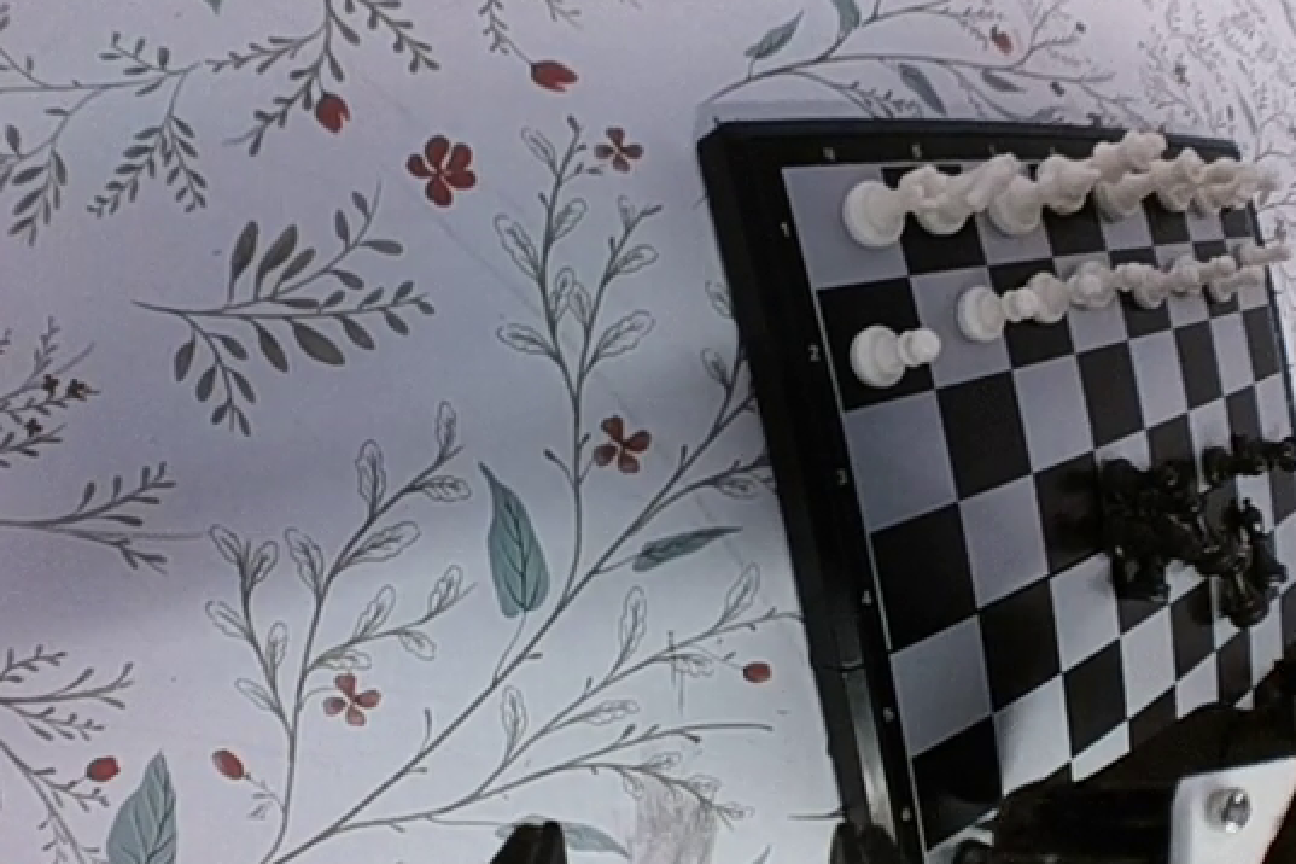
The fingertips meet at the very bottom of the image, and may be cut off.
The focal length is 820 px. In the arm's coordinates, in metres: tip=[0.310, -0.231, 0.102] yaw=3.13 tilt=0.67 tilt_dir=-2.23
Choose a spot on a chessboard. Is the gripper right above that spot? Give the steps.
Chessboard: pixel (981, 660)
Spot straight below the gripper: (519, 697)
Offset right in the picture ≈ 0.126 m
Offset up in the picture ≈ -0.001 m
Picture right, in the arm's axes = (cos(yaw), sin(yaw)) = (cos(3.13), sin(3.13)) = (-1.000, 0.012)
Picture up, in the arm's axes = (-sin(yaw), cos(yaw)) = (-0.012, -1.000)
Move = offset right · picture right + offset up · picture up = 0.126 · (-1.000, 0.012) + (-0.001) · (-0.012, -1.000) = (-0.126, 0.003) m
New position = tip + move = (0.310, -0.231) + (-0.126, 0.003) = (0.184, -0.228) m
Length of the move = √((-0.126)² + 0.003²) = 0.126 m
Lined up (within 0.02 m)? 0.126 ≥ 0.02, so no
